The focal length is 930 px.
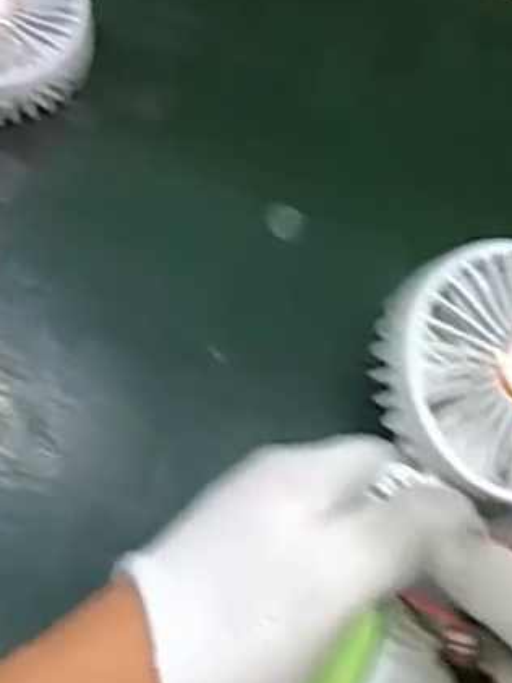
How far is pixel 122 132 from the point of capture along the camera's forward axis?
0.441 m

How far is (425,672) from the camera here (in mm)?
331

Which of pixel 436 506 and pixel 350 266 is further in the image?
pixel 350 266

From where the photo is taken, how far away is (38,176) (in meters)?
0.430

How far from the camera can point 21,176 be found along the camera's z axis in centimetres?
42.9

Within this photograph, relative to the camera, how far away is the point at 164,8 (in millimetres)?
454

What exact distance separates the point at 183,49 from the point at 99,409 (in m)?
0.183

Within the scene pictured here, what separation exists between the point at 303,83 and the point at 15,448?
0.221m

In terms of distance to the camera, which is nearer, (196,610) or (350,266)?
(196,610)

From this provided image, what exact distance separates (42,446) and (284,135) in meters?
0.189

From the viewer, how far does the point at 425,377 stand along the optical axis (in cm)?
31.7

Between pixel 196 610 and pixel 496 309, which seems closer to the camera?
pixel 196 610

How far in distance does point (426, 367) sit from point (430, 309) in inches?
0.80

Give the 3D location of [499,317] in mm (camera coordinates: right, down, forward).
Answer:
(84, -9, 328)

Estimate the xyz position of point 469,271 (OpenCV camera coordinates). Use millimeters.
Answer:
(74, -25, 328)

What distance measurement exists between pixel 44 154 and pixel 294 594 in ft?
0.796

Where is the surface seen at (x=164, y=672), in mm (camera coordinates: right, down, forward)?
(-27, 93, 284)

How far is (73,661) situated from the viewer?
0.297 meters

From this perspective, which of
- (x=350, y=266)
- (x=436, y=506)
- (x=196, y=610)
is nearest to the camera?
(x=196, y=610)

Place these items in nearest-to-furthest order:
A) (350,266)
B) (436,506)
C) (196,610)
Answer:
(196,610)
(436,506)
(350,266)

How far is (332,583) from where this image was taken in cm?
29.5

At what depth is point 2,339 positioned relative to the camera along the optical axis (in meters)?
0.403

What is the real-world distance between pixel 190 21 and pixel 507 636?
1.017ft
